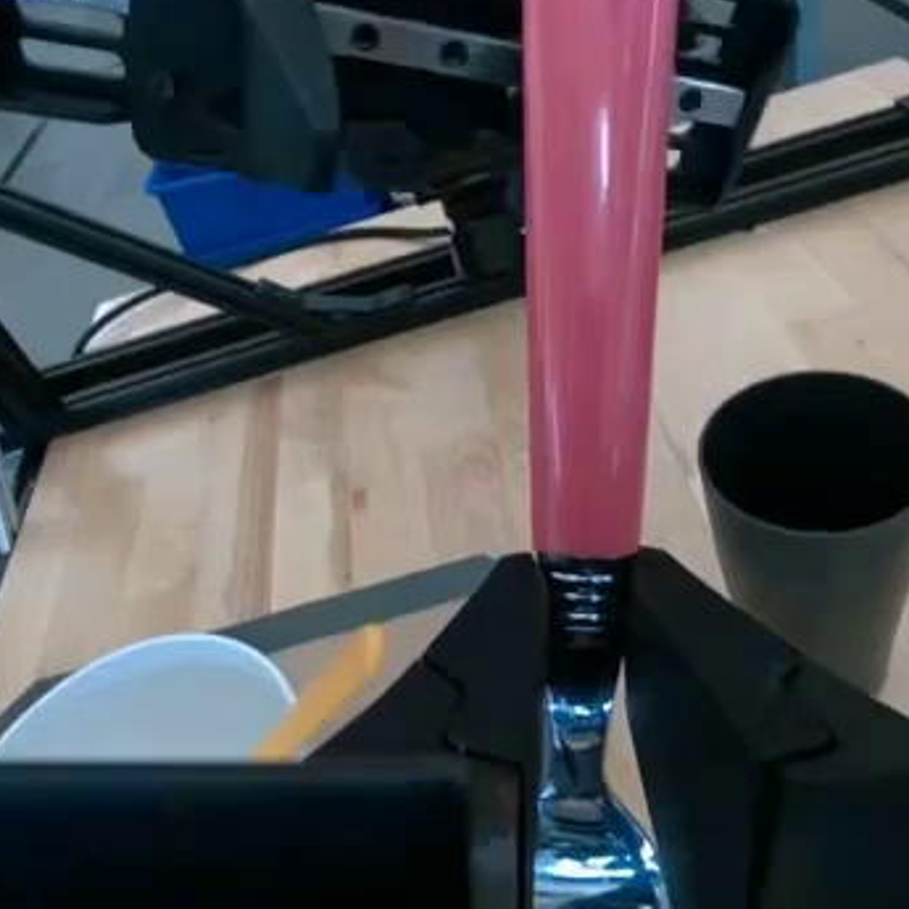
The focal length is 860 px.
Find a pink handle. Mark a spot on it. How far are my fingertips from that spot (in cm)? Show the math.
Where the fingertips would meet: pixel (575, 586), depth ~ 10.9 cm
Pink handle: pixel (599, 27), depth ~ 8.7 cm
Forward = object depth - fingertip depth = 8.7 - 10.9 = -2.2 cm
Right of the fingertips ~ 0.0 cm
Down from the fingertips ~ -6.1 cm
Total distance = sqrt(forward**2 + right**2 + down**2) = sqrt((-2.2)**2 + 0.0**2 + (-6.1)**2) = 6.5 cm
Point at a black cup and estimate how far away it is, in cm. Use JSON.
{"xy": [820, 438], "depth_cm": 31.3}
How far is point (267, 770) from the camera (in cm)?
3.6
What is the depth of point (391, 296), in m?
0.614
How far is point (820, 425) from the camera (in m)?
0.311
